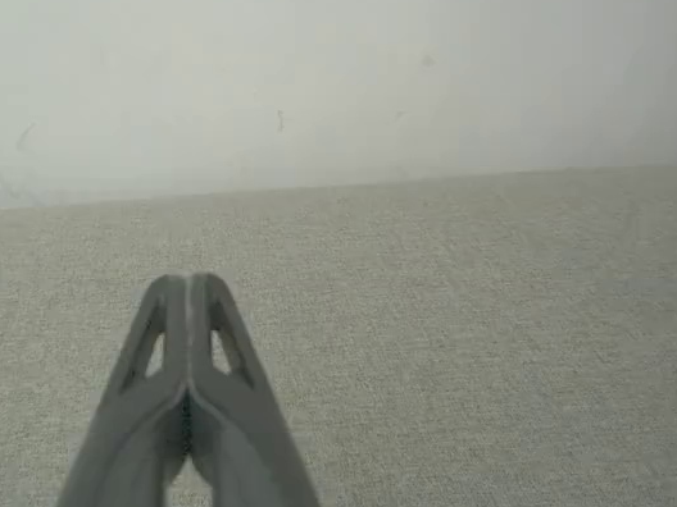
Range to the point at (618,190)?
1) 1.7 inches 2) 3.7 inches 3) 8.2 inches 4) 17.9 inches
4
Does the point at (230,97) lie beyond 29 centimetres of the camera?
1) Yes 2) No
1
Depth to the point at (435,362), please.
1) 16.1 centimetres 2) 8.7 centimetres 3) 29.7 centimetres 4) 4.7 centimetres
3
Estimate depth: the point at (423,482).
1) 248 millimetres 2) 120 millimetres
1
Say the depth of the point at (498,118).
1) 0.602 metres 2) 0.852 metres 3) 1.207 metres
1
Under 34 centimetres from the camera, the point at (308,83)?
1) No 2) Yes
1
